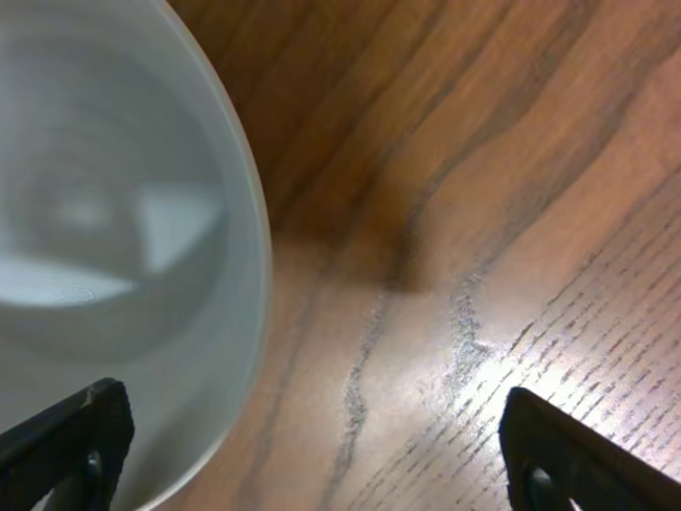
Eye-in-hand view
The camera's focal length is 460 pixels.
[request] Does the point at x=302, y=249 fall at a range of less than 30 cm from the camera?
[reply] yes
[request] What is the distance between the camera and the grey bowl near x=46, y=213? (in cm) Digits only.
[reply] 11.8
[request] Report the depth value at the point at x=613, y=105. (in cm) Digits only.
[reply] 11.2
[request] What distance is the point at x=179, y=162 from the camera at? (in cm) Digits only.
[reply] 11.5
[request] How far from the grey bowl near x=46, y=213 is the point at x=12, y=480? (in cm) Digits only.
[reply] 8.1
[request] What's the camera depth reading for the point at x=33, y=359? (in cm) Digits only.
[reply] 12.8
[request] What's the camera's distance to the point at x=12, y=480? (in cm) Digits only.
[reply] 5.8
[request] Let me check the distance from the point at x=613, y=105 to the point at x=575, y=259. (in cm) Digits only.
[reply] 3.8
